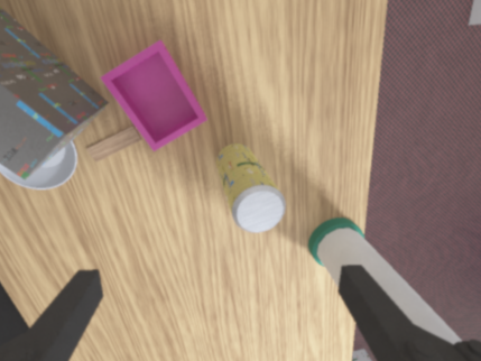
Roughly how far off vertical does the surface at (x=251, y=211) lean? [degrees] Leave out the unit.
90
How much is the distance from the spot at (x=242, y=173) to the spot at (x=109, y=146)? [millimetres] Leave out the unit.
177
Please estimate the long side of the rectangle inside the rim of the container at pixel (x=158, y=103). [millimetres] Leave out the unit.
80
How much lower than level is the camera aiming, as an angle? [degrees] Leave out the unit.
62
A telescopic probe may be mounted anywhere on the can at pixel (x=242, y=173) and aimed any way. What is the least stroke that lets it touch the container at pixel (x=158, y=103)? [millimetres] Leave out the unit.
51
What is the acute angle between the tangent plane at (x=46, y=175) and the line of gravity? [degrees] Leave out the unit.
49
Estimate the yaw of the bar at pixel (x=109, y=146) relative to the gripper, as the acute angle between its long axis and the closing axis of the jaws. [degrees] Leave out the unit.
24
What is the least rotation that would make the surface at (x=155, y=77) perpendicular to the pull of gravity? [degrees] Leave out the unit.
0
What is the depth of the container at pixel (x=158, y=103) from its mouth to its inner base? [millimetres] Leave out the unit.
30
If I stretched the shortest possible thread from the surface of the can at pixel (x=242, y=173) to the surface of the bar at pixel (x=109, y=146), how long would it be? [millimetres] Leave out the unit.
100
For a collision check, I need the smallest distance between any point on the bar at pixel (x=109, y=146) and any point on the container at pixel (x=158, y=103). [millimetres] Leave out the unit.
11
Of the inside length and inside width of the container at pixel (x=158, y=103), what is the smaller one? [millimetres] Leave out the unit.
58
